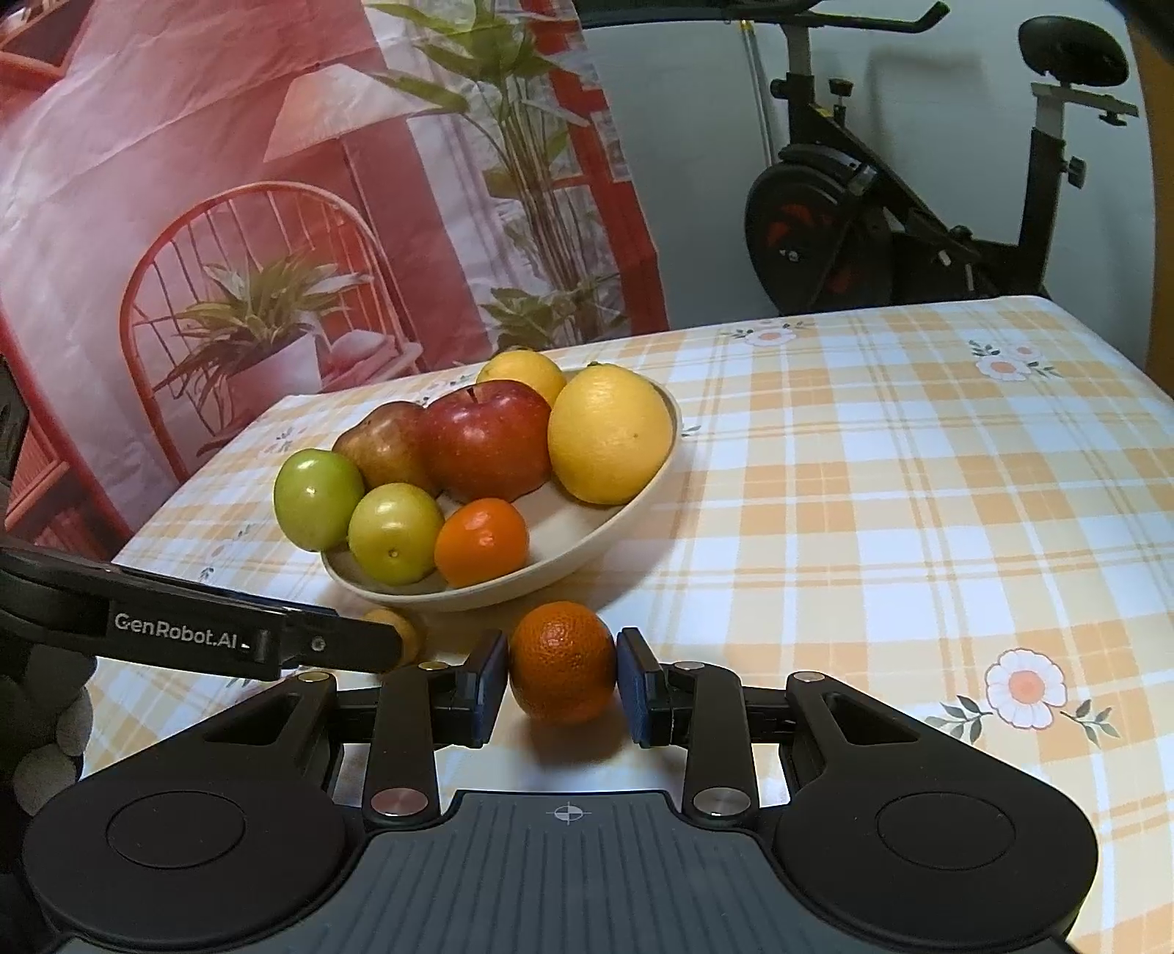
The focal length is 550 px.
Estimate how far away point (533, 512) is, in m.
0.270
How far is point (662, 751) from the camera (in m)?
0.152
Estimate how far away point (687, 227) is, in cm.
130.9
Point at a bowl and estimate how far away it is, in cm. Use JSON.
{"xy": [560, 525], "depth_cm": 25.7}
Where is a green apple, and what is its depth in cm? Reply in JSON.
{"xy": [320, 488], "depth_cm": 23.8}
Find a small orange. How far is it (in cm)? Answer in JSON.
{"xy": [483, 541], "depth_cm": 21.9}
